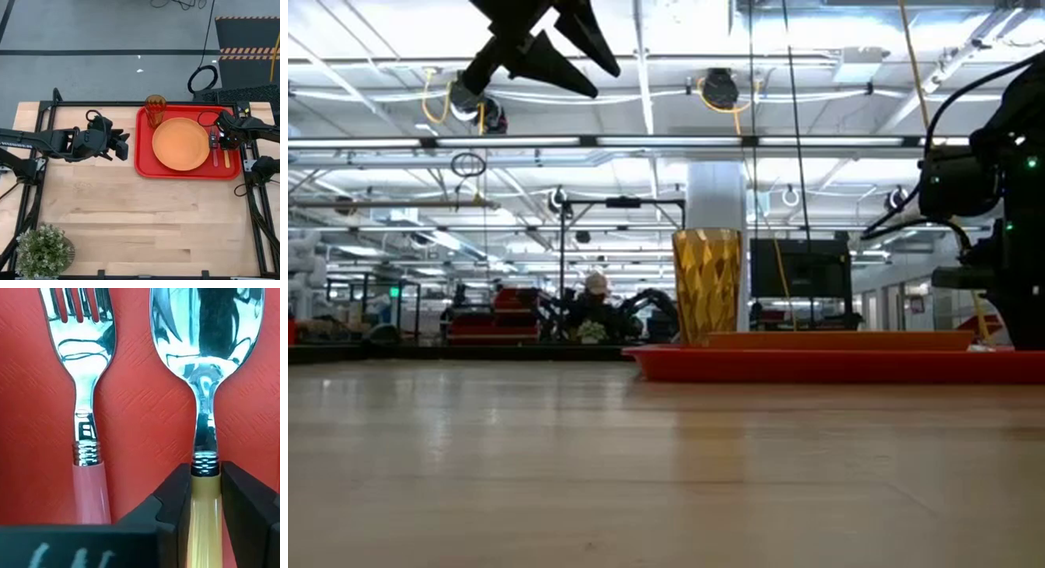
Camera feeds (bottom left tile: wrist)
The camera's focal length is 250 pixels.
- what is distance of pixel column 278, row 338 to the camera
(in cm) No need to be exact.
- roughly 10 centimetres
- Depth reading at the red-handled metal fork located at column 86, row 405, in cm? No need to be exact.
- roughly 11 centimetres
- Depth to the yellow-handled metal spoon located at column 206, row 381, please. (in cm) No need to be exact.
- roughly 10 centimetres
